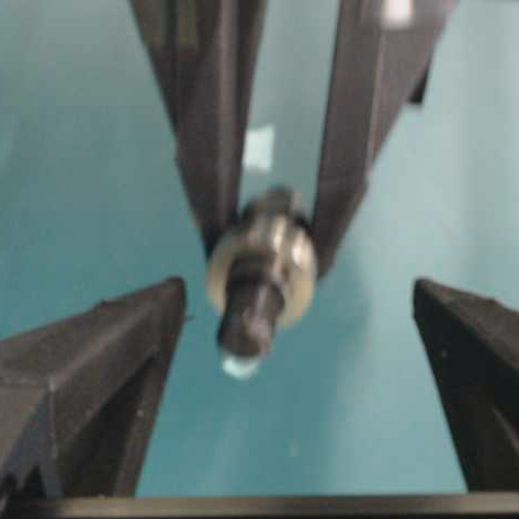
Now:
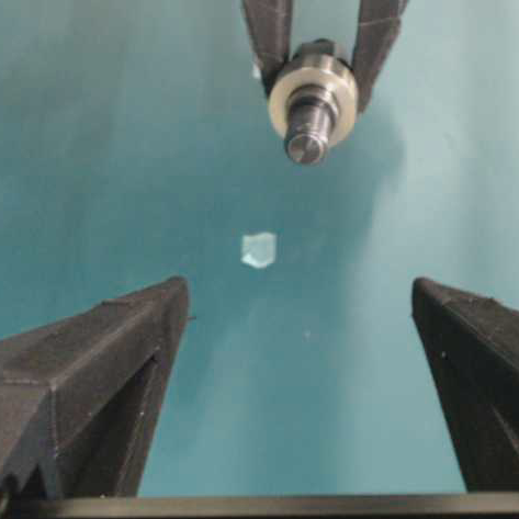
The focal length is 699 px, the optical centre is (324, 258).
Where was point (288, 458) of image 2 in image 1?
out of view
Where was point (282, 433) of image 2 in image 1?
out of view
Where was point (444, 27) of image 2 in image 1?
[431, 104]
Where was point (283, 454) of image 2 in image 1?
out of view
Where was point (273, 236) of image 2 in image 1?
hidden
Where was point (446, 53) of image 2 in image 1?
[432, 133]
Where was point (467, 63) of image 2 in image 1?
[456, 144]
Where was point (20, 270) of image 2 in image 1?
out of view
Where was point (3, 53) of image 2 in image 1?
out of view
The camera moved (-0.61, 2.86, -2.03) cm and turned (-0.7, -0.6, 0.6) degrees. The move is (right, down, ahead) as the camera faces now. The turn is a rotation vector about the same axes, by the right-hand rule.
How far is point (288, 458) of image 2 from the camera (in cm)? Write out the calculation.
In image 1: out of view, so can't triangulate
Estimated depth ≈ 19.2 cm
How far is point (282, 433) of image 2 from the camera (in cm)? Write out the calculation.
In image 1: out of view, so can't triangulate
Estimated depth ≈ 19.4 cm
